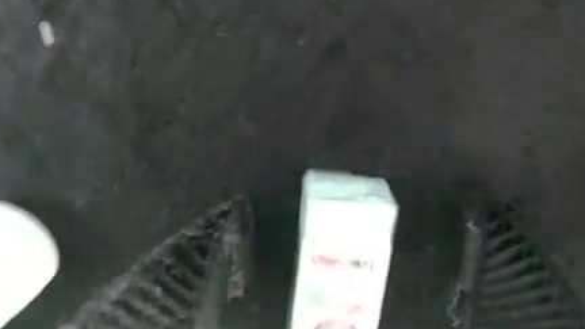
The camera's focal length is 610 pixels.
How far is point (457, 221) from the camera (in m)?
0.134
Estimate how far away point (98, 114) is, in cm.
12.4
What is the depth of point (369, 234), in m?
0.118
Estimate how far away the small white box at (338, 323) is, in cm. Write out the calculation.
Actual span ≈ 1.8 cm
Edges: (290, 318), (377, 328)
Span in the image = √((377 − 290)² + (328 − 318)²) = 88 px
Distance = focal length × actual span ÷ span in the image = 610 × 1.8 ÷ 88 = 12.5 cm
